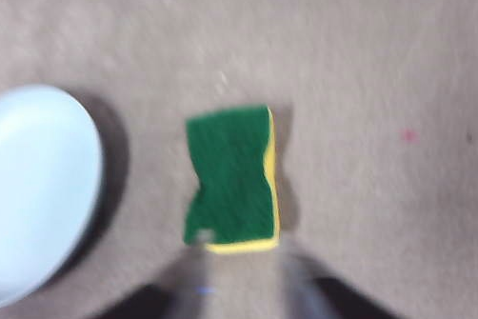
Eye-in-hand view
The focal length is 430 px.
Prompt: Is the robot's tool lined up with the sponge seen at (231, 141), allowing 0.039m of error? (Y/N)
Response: Y

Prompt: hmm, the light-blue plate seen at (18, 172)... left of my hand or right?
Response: left

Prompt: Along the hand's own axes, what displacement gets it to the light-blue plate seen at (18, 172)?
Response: left by 21.5cm / down by 8.7cm / forward by 26.6cm

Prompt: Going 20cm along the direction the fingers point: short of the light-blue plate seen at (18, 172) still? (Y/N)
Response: Y

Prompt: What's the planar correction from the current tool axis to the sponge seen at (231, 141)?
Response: left by 0.9cm / down by 2.7cm

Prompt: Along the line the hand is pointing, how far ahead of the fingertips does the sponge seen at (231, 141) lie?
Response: about 18.3cm

